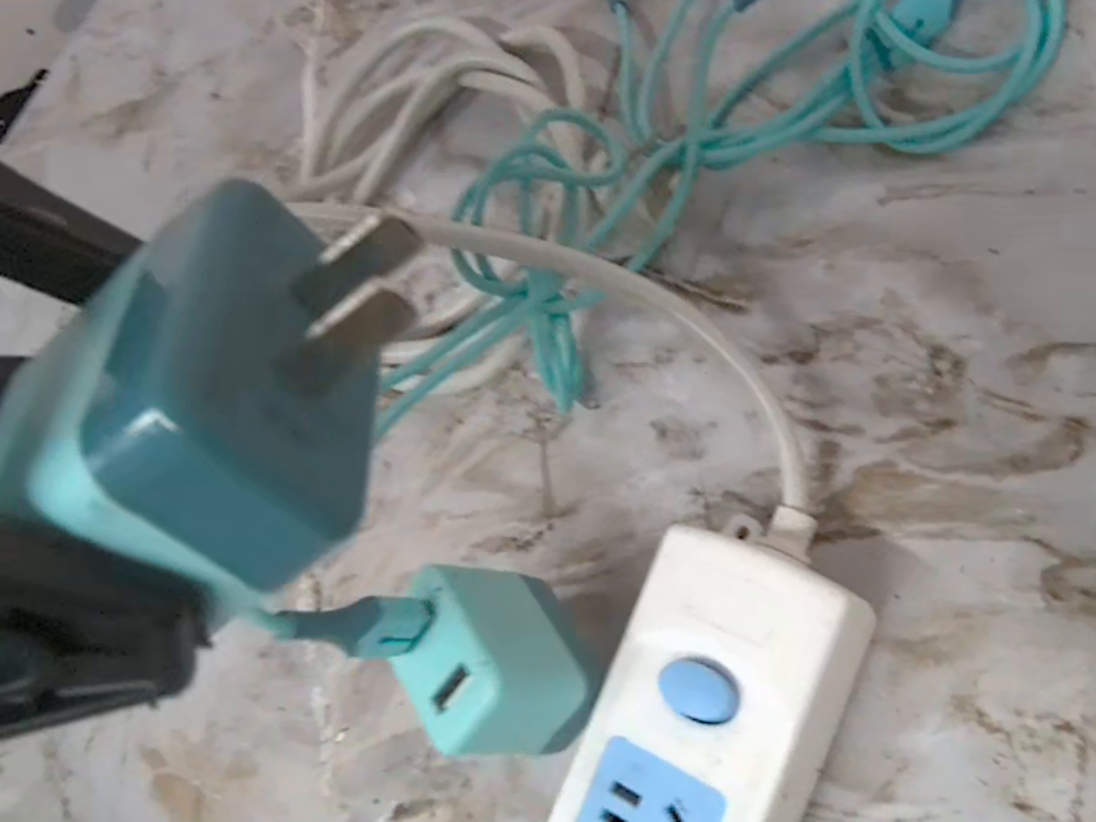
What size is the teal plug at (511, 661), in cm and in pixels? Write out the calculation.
True size ≈ 4.8 cm
Edge pixels: (387, 661), (585, 661)
Size in pixels = 585 - 387 = 198 px
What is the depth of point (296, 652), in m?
0.34
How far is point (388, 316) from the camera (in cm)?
11.7
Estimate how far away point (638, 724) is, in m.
0.25
